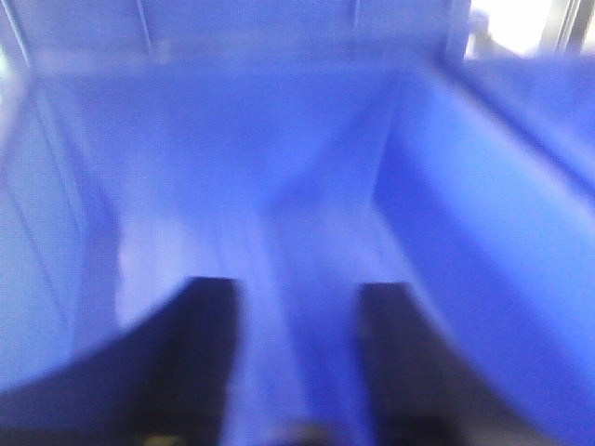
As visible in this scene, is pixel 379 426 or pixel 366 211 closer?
pixel 379 426

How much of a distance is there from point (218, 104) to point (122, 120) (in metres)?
0.085

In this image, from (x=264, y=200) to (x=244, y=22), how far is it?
17.6 centimetres

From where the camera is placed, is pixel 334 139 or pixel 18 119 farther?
pixel 334 139

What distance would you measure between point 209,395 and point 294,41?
0.393m

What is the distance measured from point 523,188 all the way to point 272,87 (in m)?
0.224

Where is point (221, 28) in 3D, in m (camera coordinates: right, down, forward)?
(-0.055, -0.152, 0.403)

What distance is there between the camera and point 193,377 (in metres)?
0.076

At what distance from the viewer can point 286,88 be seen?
1.379 feet

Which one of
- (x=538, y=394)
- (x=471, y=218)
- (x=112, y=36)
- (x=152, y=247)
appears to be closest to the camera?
(x=538, y=394)

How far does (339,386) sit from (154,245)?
21.9 cm

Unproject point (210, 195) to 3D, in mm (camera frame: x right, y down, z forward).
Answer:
(-75, -7, 467)

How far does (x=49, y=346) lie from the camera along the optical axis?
0.311m

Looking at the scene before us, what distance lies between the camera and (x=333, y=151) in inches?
18.51

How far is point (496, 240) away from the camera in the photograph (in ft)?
1.081

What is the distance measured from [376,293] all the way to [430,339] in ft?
0.064

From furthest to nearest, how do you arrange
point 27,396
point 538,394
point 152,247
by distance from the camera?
1. point 152,247
2. point 538,394
3. point 27,396

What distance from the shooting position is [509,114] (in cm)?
37.3

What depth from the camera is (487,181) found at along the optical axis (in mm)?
333

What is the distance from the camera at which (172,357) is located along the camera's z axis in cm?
7.8

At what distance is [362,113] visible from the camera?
1.482ft

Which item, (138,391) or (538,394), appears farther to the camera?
(538,394)

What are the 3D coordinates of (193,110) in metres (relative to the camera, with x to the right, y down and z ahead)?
(-0.081, -0.083, 0.411)
